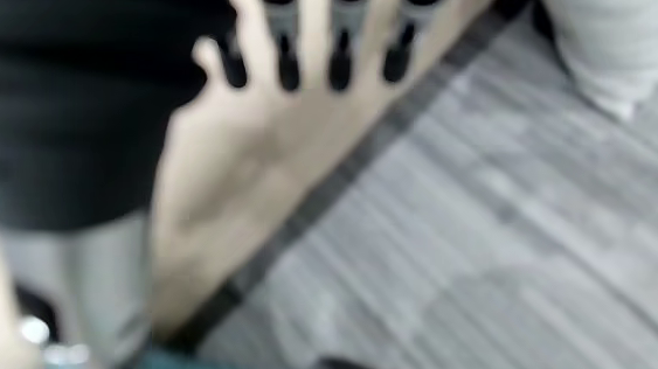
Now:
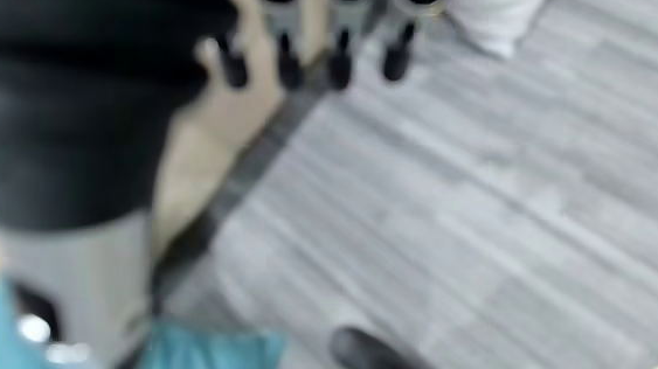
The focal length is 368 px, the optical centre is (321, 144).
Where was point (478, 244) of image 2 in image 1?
[567, 330]
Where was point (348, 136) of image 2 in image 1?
[428, 180]
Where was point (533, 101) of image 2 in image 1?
[647, 173]
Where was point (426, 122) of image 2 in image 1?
[518, 178]
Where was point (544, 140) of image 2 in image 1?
[656, 222]
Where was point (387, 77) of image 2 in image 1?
on the gripper
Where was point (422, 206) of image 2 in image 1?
[506, 274]
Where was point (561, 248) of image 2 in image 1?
out of view
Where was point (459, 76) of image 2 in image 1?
[562, 131]
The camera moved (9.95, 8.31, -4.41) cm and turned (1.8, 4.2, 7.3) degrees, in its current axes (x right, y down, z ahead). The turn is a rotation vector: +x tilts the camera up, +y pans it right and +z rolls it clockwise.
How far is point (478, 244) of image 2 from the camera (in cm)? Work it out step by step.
Match in image 1: (567, 330)
Lens distortion: small
Without the rotation = (567, 330) rotated by (-1.8, -4.2, -7.3) degrees = (554, 305)
Disparity in x = 554 - 478 = 76 px
Pixels from centre = 554 - 321 = 233 px
Depth = (focal length · move right - pixels from centre · move ahead) / disparity = (368 · 9.95 - 233 · (-4.41)) / 76 = (3661.6 - (-1027.53)) / 76 = 4689.13 / 76 = 61.7 cm
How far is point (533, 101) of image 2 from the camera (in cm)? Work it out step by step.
Match in image 1: (647, 173)
Lens distortion: small
Without the rotation = (647, 173) rotated by (-1.8, -4.2, -7.3) degrees = (604, 145)
Disparity in x = 604 - 533 = 71 px
Pixels from centre = 604 - 321 = 283 px
Depth = (focal length · move right - pixels from centre · move ahead) / disparity = (368 · 9.95 - 283 · (-4.41)) / 71 = (3661.6 - (-1248.03)) / 71 = 4909.63 / 71 = 69.1 cm
